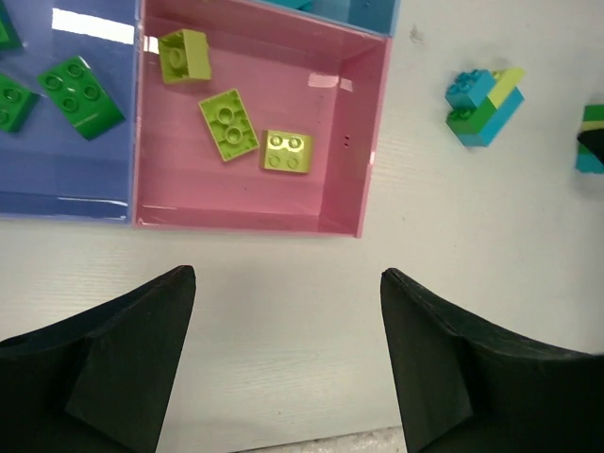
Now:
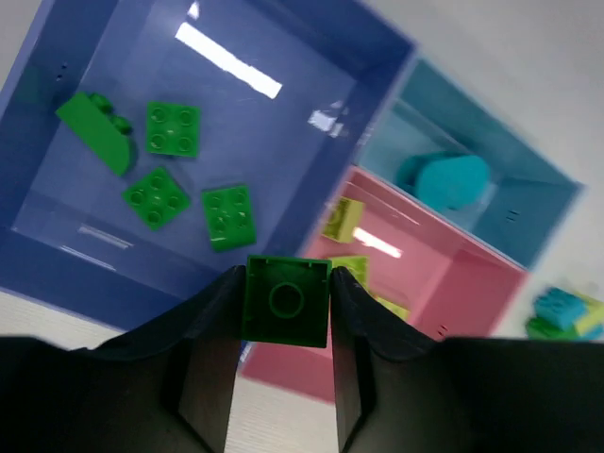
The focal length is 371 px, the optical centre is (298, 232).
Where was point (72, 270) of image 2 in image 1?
out of view
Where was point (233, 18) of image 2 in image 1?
out of view
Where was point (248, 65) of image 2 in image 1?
out of view
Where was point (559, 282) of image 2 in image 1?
[465, 67]
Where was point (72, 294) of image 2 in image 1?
out of view
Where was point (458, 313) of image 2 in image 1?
[352, 116]
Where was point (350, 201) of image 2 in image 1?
[182, 32]
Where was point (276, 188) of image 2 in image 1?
[120, 56]
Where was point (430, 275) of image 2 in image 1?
[322, 98]
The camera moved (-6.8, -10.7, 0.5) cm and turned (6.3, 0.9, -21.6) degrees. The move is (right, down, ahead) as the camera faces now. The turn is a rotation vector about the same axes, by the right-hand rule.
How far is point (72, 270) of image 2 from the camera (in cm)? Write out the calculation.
In image 1: out of view, so can't triangulate
Depth by eye ≈ 23.3 cm
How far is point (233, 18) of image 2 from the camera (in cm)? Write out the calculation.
In image 1: out of view, so can't triangulate
Depth by eye ≈ 24.3 cm
